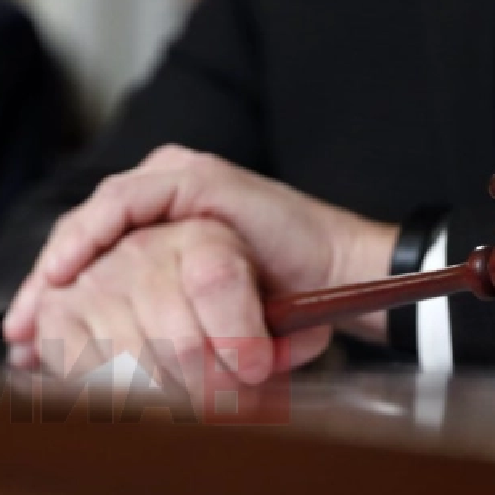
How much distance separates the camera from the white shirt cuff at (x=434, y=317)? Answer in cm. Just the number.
79.7

